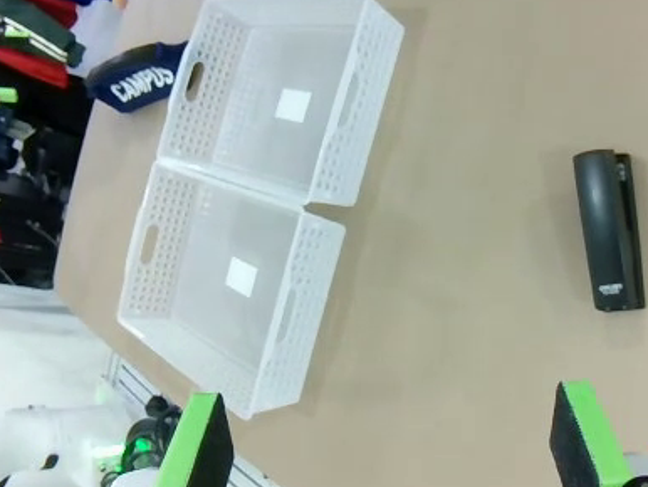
| the black stapler at (608, 229) ↔ the point at (0, 276) distance | 283 centimeters |
| distance from camera to the black stapler at (608, 229) | 39 centimeters |
| measured depth of the point at (390, 277) | 57 centimeters |
